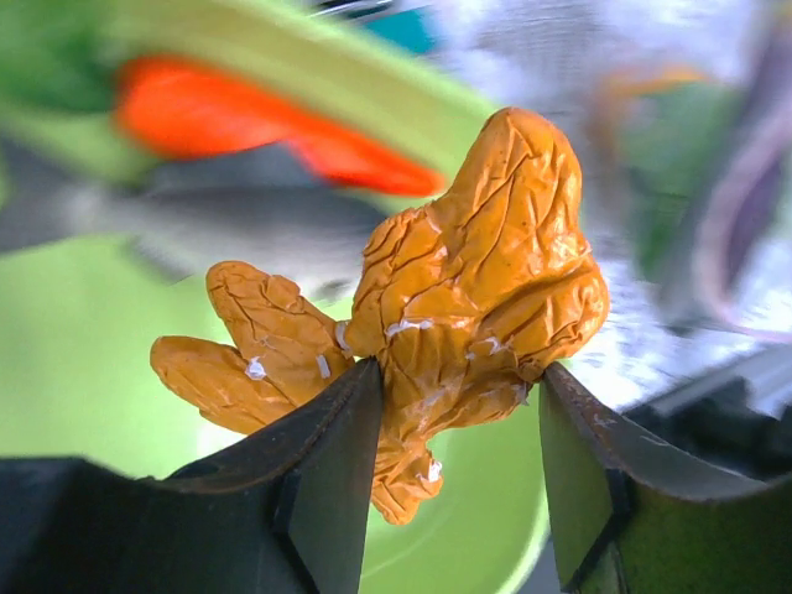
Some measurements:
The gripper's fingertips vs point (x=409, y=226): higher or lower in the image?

In the image, the gripper's fingertips appear lower than point (x=409, y=226).

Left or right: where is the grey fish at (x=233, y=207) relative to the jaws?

left

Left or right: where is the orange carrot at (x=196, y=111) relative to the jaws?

left

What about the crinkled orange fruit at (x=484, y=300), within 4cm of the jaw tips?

yes

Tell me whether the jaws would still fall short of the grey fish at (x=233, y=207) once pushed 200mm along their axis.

no

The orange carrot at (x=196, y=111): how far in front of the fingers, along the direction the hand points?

About 4.9in along the axis.

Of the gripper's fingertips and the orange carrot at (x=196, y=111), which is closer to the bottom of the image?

The gripper's fingertips are nearer the bottom of the image than the orange carrot at (x=196, y=111).

